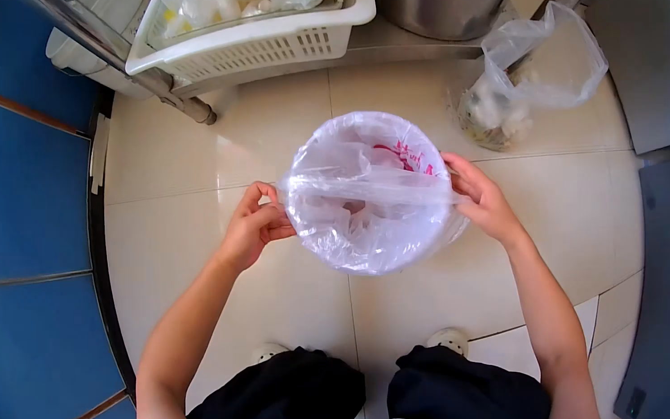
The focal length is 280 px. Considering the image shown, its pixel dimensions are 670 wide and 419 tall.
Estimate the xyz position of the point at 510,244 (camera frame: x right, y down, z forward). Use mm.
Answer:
(225, 49, 303)

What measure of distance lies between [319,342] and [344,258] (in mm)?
339

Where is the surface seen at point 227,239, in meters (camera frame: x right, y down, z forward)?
(-0.138, 0.040, 0.333)

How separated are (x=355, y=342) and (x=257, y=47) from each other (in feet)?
1.923

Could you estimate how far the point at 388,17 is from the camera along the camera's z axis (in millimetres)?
372

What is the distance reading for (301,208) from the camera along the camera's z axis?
0.345 meters

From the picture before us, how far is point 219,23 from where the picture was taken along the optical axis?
0.269 metres

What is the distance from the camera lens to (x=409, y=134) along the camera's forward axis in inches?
13.88

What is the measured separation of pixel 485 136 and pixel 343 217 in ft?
1.087

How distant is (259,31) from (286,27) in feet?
0.104

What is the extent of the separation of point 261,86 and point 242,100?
0.062m

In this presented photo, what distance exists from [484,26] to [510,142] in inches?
9.67

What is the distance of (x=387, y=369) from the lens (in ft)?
1.679

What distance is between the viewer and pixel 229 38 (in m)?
0.256

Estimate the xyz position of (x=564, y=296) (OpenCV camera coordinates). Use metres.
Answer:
(0.296, 0.122, 0.254)

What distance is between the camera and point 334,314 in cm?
61.9

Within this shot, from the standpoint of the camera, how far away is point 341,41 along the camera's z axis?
0.335 meters

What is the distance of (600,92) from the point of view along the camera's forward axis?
1.491 ft
